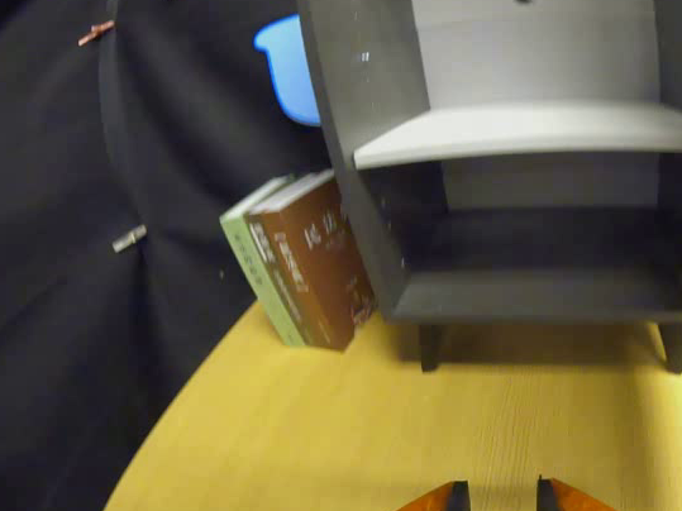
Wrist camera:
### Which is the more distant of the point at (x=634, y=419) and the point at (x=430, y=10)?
the point at (x=430, y=10)

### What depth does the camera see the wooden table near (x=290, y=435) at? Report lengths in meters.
0.517 metres

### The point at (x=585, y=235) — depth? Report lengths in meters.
0.495 metres

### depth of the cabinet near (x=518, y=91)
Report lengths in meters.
0.530 metres

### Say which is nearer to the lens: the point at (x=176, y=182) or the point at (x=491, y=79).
the point at (x=491, y=79)

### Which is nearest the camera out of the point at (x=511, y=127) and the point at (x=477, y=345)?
the point at (x=511, y=127)

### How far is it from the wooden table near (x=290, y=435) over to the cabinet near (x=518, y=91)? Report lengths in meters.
0.640 metres

